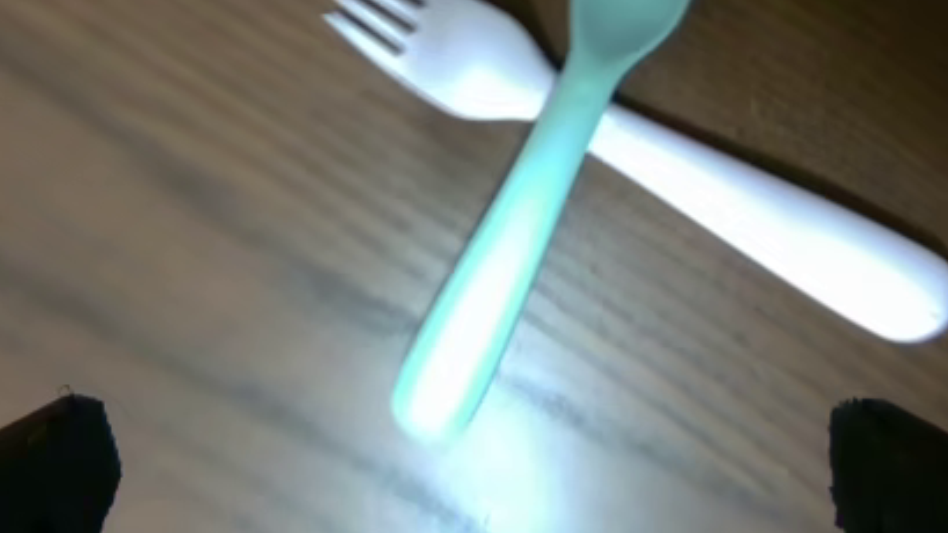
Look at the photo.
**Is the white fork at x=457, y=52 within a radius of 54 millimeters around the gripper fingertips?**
nope

